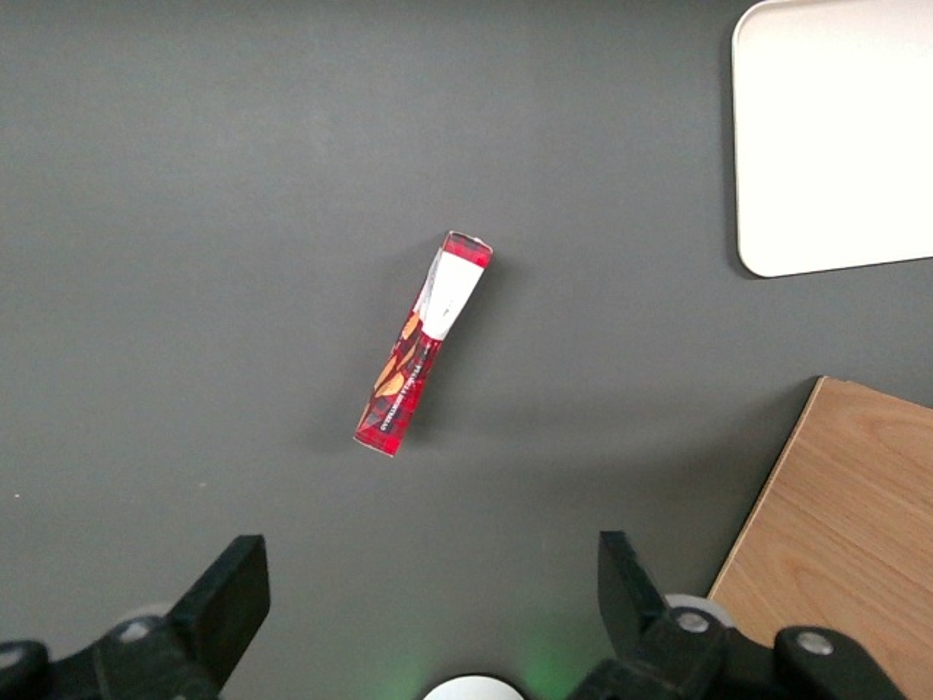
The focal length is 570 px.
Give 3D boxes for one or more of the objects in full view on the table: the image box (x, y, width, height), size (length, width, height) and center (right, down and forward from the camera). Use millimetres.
red snack bar: [354, 232, 139, 224]; [202, 42, 116]; [-41, -13, 539] mm

